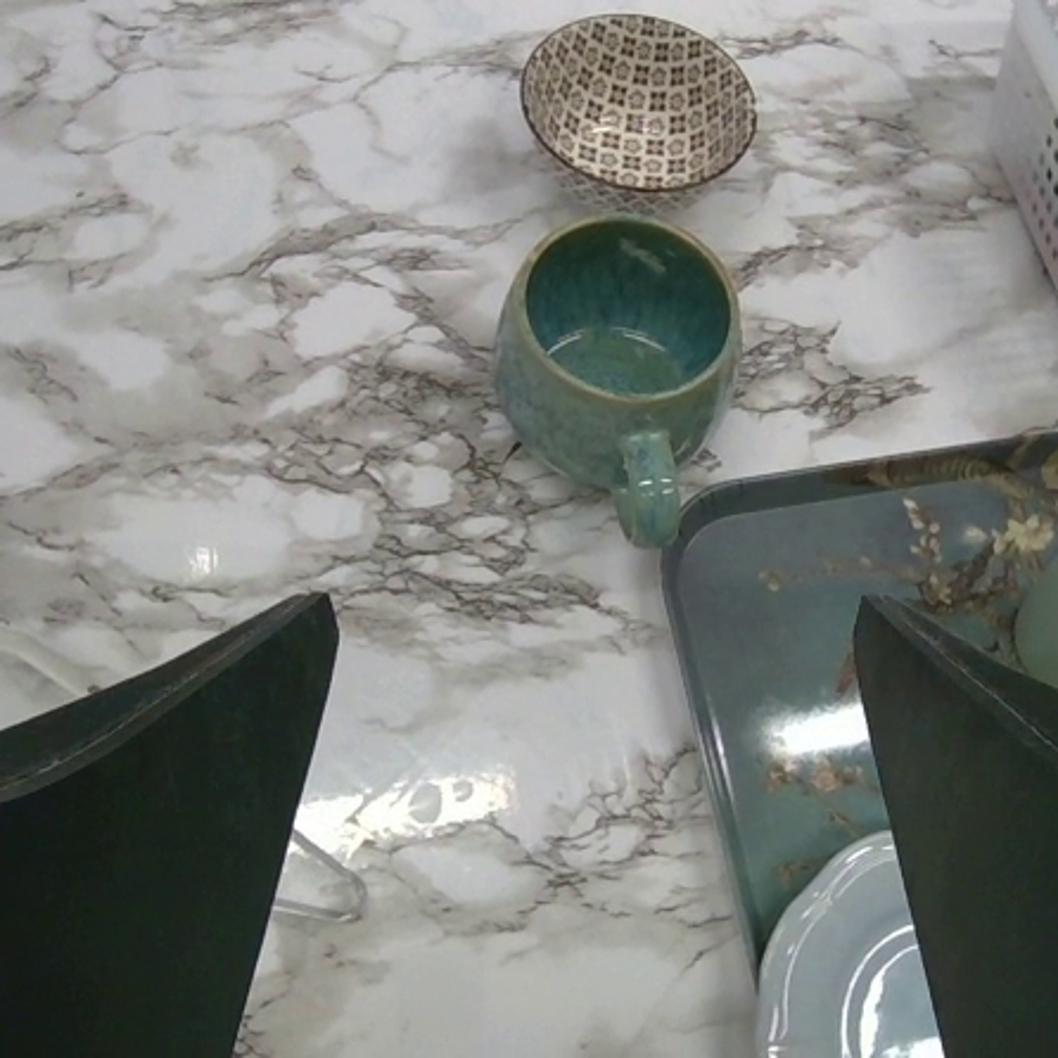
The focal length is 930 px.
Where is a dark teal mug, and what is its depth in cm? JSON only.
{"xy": [617, 347], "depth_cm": 44.8}
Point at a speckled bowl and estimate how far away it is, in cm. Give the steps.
Location: (644, 110)
Edge pixels: (571, 24), (702, 186)
Span in the image = sqrt((702 - 571)^2 + (186 - 24)^2) = 208 px
Actual span: about 10.4 cm
Depth = focal length * actual span / span in the image = 930 * 10.4 / 208 = 46.5 cm
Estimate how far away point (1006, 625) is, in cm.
42.2
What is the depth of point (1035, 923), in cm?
8.4
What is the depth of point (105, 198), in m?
0.462
